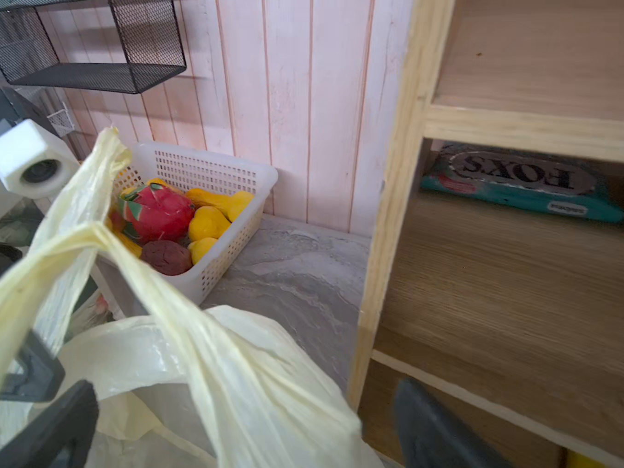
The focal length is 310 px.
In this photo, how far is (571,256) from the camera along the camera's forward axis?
0.28 metres

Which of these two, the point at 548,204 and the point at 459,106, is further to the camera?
the point at 548,204

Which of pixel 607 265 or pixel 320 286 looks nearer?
pixel 607 265

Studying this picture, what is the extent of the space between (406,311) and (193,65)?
483 mm

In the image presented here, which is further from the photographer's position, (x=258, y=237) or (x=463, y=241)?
(x=258, y=237)

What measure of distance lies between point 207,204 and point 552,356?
45.9 centimetres

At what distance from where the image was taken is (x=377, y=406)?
13.41 inches

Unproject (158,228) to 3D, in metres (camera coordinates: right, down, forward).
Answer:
(-0.243, -0.007, 0.450)

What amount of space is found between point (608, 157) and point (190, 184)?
0.58 m

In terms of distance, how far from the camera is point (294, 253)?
0.52 meters

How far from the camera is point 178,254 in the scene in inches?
16.44

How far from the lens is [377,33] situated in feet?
1.30

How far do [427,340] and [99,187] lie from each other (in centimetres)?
21.2

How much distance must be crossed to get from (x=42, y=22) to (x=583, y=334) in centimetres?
83.6

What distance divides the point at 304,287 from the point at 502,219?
0.822 ft

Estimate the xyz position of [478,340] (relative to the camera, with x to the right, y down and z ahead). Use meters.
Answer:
(0.100, 0.063, 0.226)

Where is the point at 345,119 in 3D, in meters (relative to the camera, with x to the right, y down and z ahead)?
(0.044, -0.159, 0.470)

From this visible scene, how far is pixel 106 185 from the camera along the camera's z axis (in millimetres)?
122

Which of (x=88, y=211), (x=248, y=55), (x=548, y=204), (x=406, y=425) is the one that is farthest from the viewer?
(x=248, y=55)

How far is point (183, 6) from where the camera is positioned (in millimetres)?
432

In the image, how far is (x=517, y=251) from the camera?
28.3cm

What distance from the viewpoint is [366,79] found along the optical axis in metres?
0.43

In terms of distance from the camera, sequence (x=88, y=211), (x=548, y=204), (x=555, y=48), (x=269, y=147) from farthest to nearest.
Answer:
1. (x=269, y=147)
2. (x=548, y=204)
3. (x=555, y=48)
4. (x=88, y=211)
